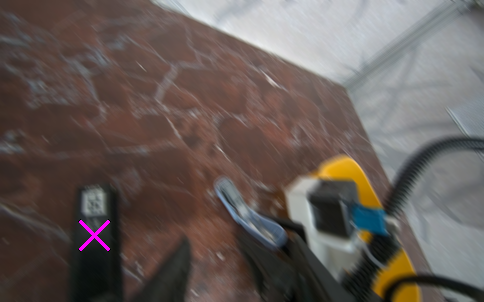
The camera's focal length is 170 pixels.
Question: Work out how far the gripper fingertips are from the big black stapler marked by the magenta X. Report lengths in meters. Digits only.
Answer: 0.117

